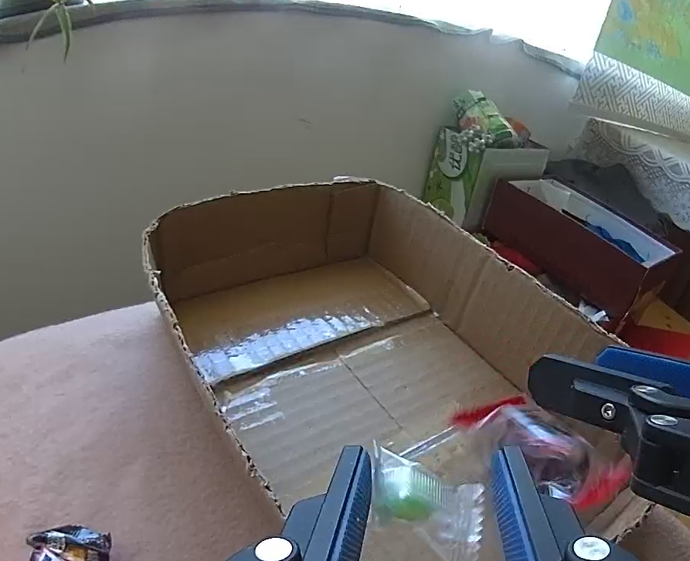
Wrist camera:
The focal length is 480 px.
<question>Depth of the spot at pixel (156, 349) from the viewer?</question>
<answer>25.8 cm</answer>
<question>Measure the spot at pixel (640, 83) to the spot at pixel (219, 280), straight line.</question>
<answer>117.5 cm</answer>
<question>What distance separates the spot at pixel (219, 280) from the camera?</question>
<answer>30.0 cm</answer>
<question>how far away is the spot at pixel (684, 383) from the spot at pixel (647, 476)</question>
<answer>7.4 cm</answer>
